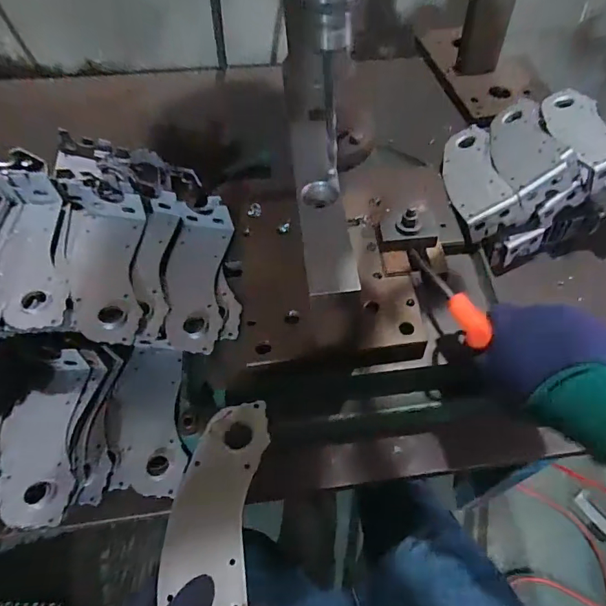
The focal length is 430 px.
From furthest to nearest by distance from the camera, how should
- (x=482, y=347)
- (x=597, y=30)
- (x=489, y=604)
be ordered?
(x=597, y=30)
(x=489, y=604)
(x=482, y=347)

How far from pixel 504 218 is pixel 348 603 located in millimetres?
487

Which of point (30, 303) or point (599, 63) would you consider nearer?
point (30, 303)

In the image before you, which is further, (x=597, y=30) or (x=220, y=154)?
(x=597, y=30)

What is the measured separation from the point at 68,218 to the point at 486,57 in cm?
69.9

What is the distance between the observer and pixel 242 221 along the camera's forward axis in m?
0.516

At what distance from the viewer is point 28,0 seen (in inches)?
46.20

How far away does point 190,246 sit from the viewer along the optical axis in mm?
521

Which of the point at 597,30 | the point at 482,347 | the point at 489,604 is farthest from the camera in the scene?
the point at 597,30

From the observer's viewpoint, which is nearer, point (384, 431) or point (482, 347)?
point (482, 347)

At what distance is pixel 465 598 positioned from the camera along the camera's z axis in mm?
407

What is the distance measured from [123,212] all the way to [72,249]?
73mm

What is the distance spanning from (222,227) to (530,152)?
38.9 cm

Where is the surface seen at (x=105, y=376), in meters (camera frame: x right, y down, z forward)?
(-0.212, 0.084, 0.497)

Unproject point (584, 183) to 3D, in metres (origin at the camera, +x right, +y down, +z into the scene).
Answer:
(0.353, -0.147, 0.512)

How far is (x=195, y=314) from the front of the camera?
46.2cm

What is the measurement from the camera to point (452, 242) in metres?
0.512

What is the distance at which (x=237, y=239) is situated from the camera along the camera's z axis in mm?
515

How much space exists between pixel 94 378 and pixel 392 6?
1.163 meters

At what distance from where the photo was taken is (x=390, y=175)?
586mm

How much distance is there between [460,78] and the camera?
0.805 metres

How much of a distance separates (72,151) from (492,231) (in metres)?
0.563

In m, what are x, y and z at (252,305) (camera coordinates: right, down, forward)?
(-0.048, 0.006, 0.461)
